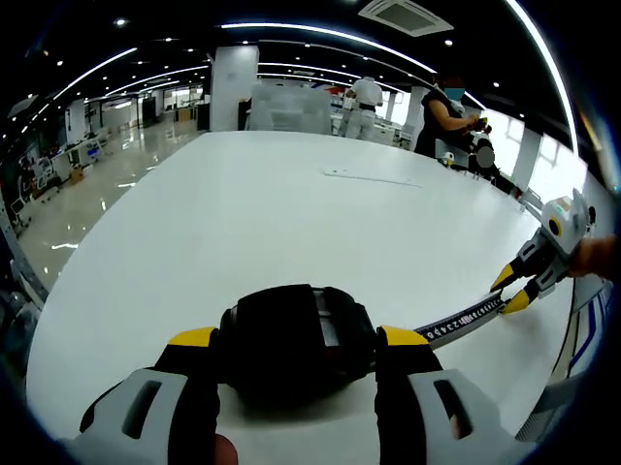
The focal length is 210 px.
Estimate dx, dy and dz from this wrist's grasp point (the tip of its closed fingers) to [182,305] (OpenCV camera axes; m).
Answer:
(-0.116, 0.005, 0.039)

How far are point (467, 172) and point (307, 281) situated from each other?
1520 mm

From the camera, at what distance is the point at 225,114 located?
3.590m

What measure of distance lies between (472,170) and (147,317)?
1709 millimetres

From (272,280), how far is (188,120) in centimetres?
572.2

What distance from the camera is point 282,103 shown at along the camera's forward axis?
2.968 ft

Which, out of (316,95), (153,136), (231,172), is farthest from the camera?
(153,136)

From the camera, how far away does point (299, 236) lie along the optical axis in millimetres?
258

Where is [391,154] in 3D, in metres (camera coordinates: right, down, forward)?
(0.381, -0.368, 0.823)

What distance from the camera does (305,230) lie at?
0.890 feet

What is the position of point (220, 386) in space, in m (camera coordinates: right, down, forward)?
(-0.061, 0.107, 0.107)

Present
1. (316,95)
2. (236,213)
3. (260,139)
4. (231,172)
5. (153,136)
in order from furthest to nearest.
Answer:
(153,136), (316,95), (260,139), (231,172), (236,213)

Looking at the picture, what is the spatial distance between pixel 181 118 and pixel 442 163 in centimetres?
566.5

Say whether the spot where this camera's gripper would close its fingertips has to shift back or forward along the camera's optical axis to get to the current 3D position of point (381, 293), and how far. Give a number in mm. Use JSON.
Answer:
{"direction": "forward", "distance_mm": 83}

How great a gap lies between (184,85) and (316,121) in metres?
5.224

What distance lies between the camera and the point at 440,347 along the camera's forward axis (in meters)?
0.145

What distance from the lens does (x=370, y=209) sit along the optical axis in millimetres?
344

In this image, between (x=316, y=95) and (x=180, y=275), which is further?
(x=316, y=95)

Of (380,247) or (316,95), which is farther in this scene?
(316,95)

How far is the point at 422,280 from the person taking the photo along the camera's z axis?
0.717 ft

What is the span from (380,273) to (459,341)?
0.124 meters

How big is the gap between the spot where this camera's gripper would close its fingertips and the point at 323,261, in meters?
0.117

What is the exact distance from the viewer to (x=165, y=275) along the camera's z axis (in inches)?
6.93

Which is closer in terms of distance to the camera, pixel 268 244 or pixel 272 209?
pixel 268 244

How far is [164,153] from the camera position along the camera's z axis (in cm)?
279.7

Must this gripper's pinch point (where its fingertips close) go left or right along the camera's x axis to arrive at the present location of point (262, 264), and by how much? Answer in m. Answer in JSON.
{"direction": "left", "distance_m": 0.050}

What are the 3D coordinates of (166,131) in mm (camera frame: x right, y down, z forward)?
(-3503, -2606, 3741)
